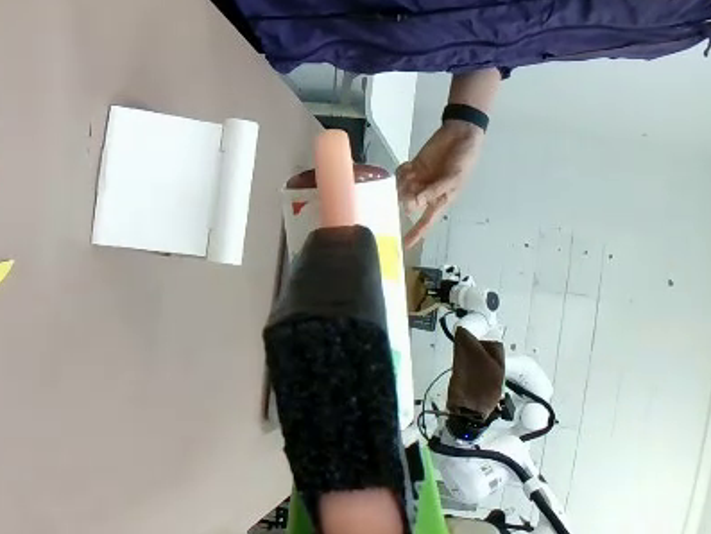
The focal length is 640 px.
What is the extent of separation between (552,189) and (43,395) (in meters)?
4.021

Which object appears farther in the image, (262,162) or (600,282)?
(600,282)

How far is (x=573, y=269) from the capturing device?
3962 mm

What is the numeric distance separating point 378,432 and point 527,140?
14.164 ft

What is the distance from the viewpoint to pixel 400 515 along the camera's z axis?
3.93 inches

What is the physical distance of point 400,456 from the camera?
9.9cm

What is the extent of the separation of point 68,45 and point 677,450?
13.311ft

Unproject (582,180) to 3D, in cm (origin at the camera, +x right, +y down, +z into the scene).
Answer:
(147.8, -58.3, 403.0)

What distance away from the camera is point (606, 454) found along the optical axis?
370.2 cm

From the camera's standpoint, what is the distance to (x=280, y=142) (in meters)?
0.809

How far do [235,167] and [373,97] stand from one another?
0.965m

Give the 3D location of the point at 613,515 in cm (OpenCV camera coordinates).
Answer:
(162.9, 151.4, 361.8)

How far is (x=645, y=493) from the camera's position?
3577mm

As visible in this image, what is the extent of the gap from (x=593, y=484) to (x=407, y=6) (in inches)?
147.77

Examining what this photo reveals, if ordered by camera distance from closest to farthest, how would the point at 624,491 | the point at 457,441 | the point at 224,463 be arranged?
1. the point at 224,463
2. the point at 457,441
3. the point at 624,491

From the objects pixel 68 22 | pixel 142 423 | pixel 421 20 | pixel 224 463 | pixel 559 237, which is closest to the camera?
pixel 68 22

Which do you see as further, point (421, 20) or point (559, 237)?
point (559, 237)

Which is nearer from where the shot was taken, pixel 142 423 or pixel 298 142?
pixel 142 423

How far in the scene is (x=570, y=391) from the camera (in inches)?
151.16

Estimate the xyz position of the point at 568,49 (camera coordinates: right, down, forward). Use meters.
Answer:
(0.242, -0.250, 0.686)

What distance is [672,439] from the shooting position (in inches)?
141.18

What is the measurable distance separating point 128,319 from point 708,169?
13.710 ft

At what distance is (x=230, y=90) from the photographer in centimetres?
64.7
